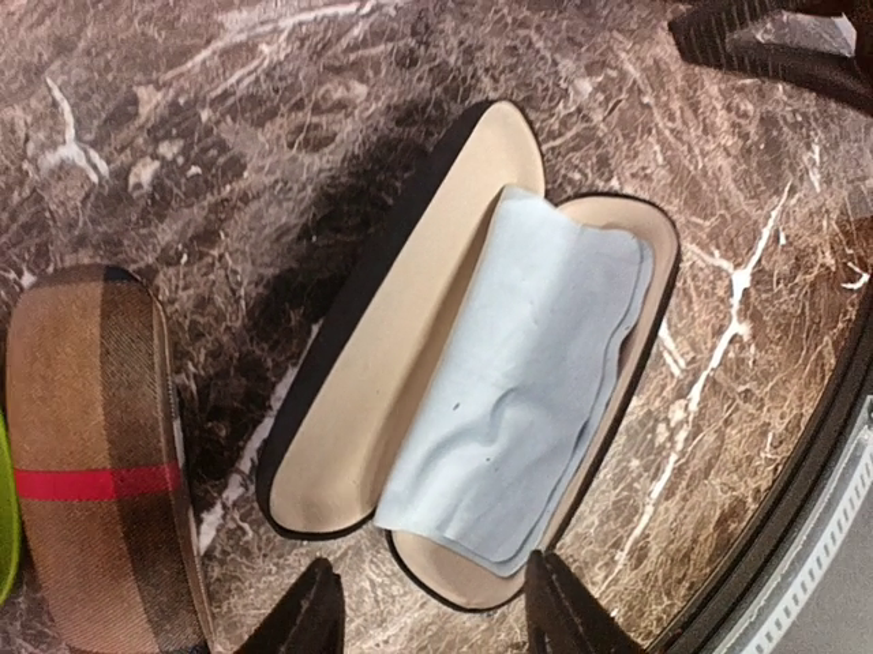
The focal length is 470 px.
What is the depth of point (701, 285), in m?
0.207
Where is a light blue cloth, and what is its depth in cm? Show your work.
Pixel: (523, 384)
Edge pixels: (443, 355), (600, 418)
Size in the image = sqrt((600 - 443)^2 + (418 - 355)^2) = 169 px
Real size: about 5.7 cm
Distance = focal length * real size / size in the image = 470 * 5.7 / 169 = 15.9 cm
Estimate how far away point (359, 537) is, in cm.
16.7
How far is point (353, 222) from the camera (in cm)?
17.3
